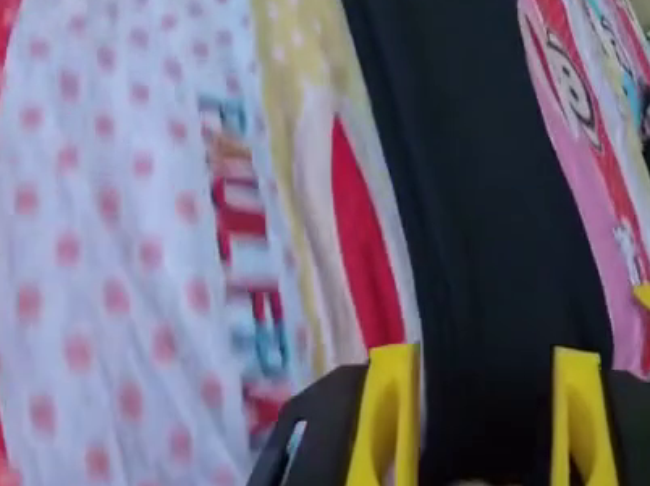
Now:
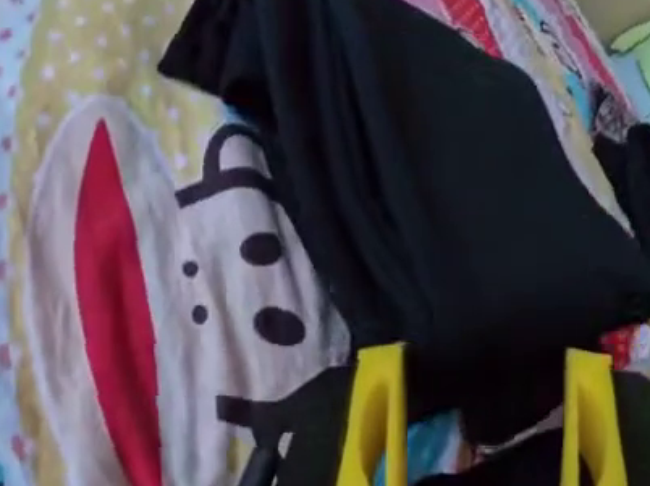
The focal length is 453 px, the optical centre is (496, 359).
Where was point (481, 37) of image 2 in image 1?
[563, 38]
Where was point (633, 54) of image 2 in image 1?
out of view
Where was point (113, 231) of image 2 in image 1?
[363, 228]
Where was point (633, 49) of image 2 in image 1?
out of view
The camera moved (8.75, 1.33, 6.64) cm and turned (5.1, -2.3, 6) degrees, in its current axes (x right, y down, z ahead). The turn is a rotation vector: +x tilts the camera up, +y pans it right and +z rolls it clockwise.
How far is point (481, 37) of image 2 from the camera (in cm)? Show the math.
In image 1: (563, 38)
Lens distortion: too large to triangulate
Depth by eye ≈ 46.2 cm
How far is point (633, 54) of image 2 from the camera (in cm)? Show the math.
In image 1: out of view, so can't triangulate
Depth by eye ≈ 165.1 cm
